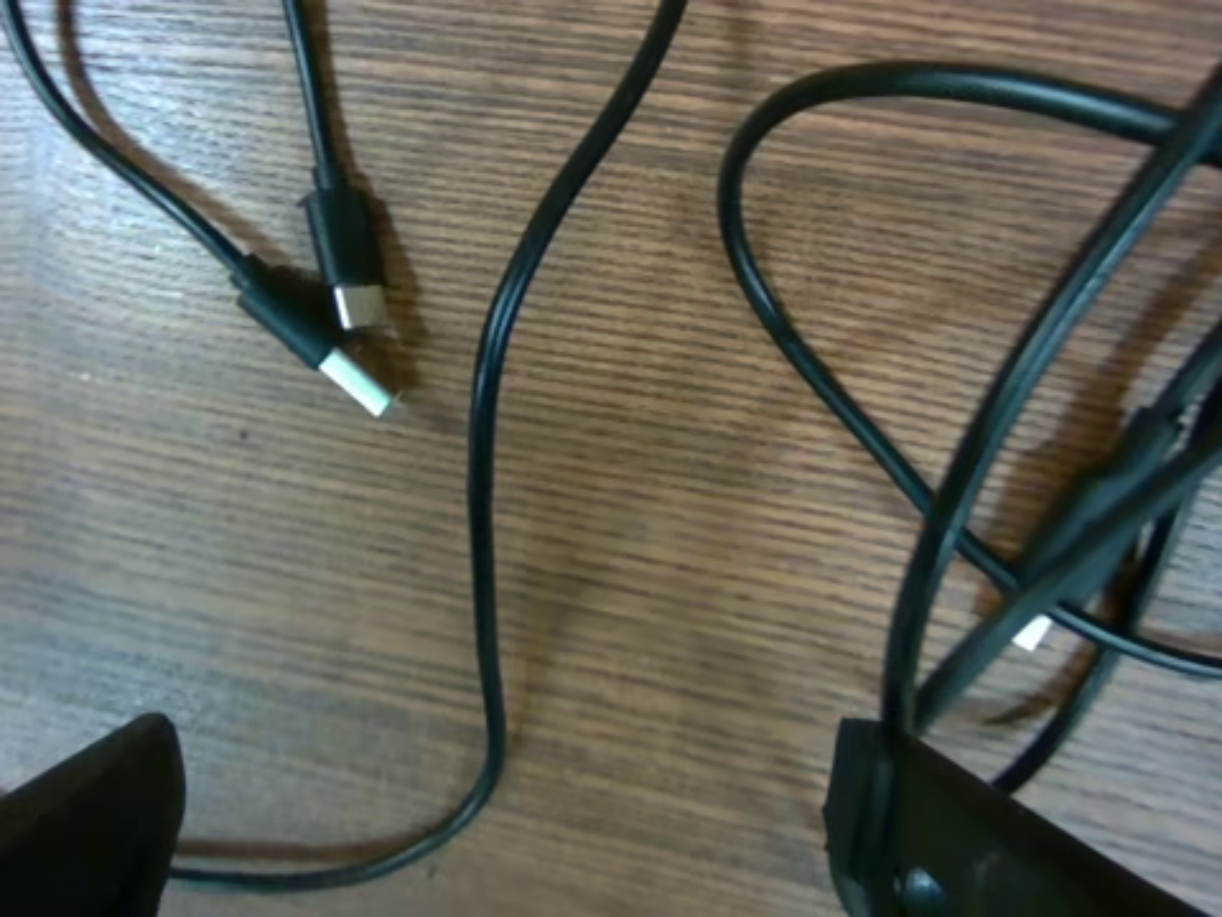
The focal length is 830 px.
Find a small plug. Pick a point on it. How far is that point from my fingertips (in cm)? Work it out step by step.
Where the fingertips would meet: at (517, 760), depth: about 9.5 cm
Small plug: at (337, 205), depth: about 13.2 cm
Ahead = object depth - fingertip depth = 13.2 - 9.5 = 3.7 cm
Right of the fingertips: about -2.9 cm
Down from the fingertips: about -7.5 cm
Distance = sqrt(ahead^2 + right^2 + down^2) = sqrt(3.7^2 + (-2.9)^2 + (-7.5)^2) = 8.9 cm
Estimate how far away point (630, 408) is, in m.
0.138
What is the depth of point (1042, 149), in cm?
12.4
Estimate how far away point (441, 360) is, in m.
0.141
